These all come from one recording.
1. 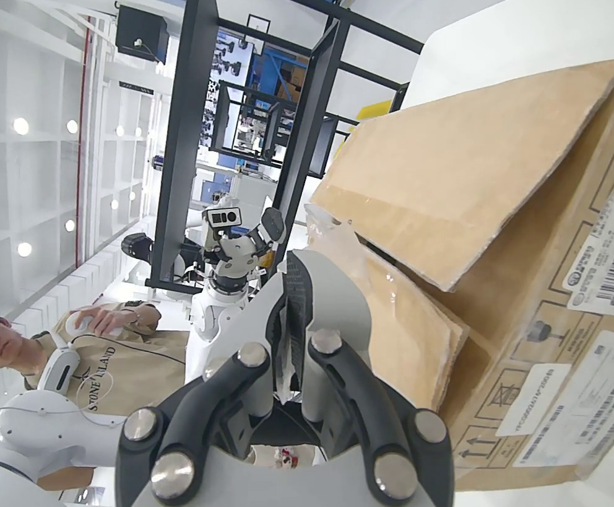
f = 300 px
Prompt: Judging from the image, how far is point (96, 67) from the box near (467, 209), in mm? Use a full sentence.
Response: Measured in 3D, the distance from point (96, 67) to the box near (467, 209) is 5777 mm.

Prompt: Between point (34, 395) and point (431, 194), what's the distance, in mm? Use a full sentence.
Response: Measured point to point, point (34, 395) and point (431, 194) are 633 mm apart.

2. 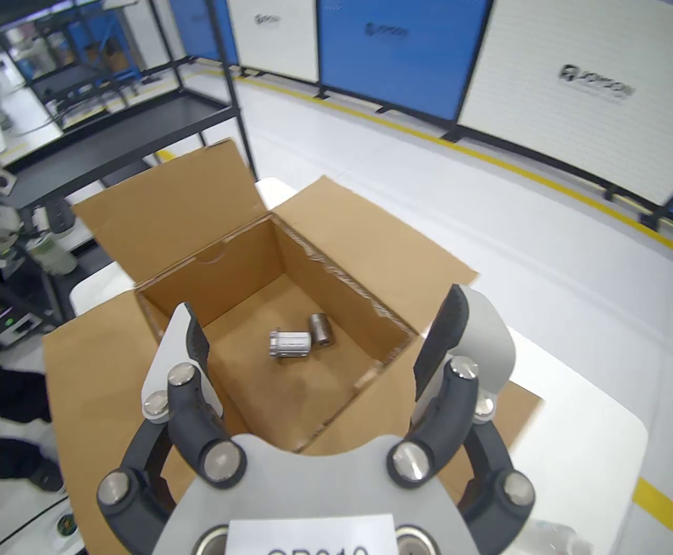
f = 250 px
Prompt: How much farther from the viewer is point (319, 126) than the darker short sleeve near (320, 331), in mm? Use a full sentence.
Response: The depth of point (319, 126) minus the depth of the darker short sleeve near (320, 331) comes out to 1819 mm.

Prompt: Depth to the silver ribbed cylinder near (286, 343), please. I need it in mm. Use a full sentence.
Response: The distance between the camera and the silver ribbed cylinder near (286, 343) comes out to 398 mm.

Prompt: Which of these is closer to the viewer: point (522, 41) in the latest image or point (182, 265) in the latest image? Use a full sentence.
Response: Measured from the camera, the closer of point (522, 41) in the latest image and point (182, 265) in the latest image is point (182, 265) in the latest image.

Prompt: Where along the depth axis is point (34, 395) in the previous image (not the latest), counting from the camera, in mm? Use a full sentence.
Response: The distance between the lens and point (34, 395) in the previous image (not the latest) is 447 mm.

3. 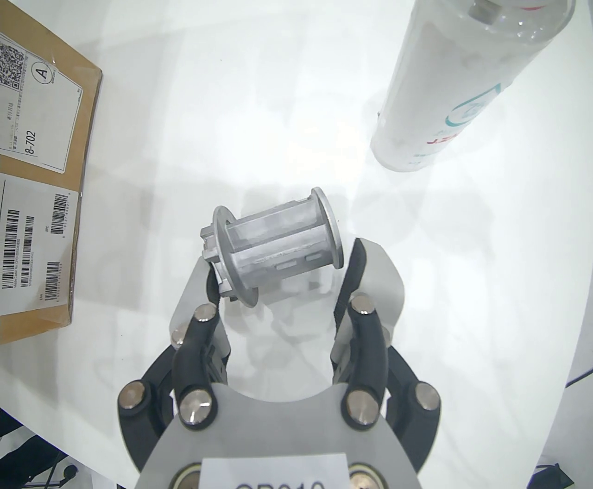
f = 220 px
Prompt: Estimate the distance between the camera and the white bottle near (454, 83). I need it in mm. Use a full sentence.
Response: Relative to the camera, the white bottle near (454, 83) sits at a depth of 63 mm.

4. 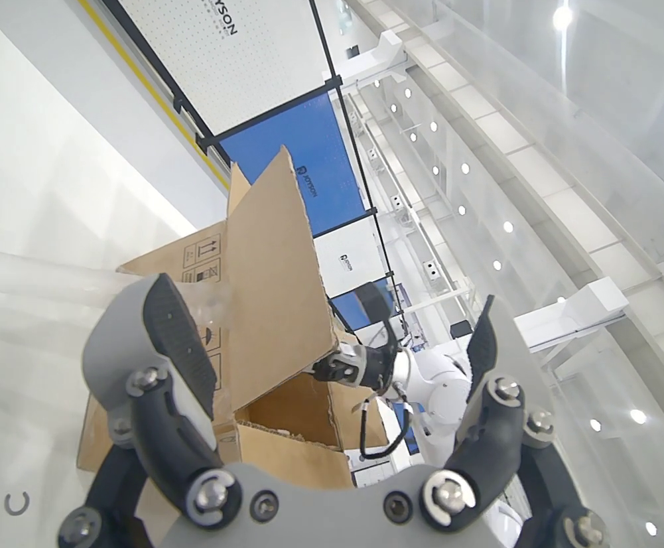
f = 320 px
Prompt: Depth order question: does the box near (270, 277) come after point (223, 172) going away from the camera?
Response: No.

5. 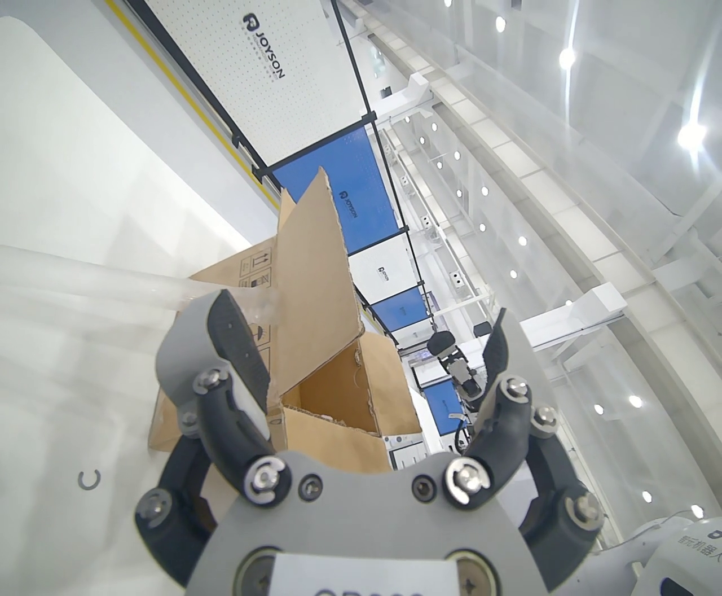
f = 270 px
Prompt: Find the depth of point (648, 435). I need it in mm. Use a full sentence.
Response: The estimated depth of point (648, 435) from the camera is 4079 mm.

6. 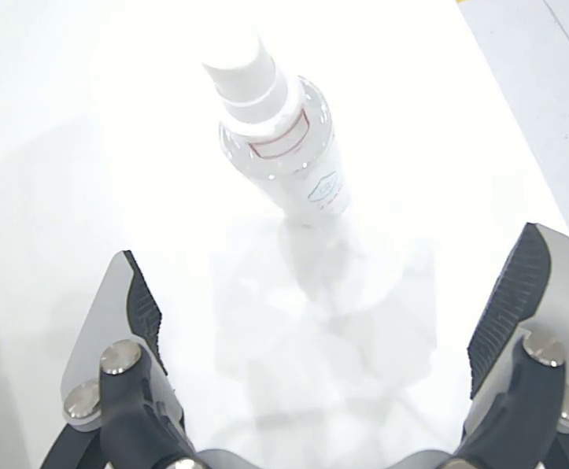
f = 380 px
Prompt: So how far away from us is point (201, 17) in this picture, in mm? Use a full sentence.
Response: The photo places point (201, 17) at a depth of 241 mm.

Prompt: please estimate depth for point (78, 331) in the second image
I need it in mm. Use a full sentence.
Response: Point (78, 331) in the second image appears at a camera distance of 288 mm.

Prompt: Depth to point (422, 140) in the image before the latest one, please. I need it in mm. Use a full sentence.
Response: Looking through the camera, point (422, 140) in the image before the latest one is about 7503 mm away.

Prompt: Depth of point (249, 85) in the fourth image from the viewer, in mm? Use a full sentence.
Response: The distance between the camera and point (249, 85) in the fourth image comes out to 2211 mm.

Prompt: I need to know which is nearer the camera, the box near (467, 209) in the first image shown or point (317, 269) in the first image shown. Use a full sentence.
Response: Looking at the box near (467, 209) in the first image shown and point (317, 269) in the first image shown, what sits nearer the lens is point (317, 269) in the first image shown.

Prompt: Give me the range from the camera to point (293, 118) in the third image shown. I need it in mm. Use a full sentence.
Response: Looking through the camera, point (293, 118) in the third image shown is about 153 mm away.

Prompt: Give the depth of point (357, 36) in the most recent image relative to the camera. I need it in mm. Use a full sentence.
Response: The distance between the camera and point (357, 36) in the most recent image comes out to 225 mm.

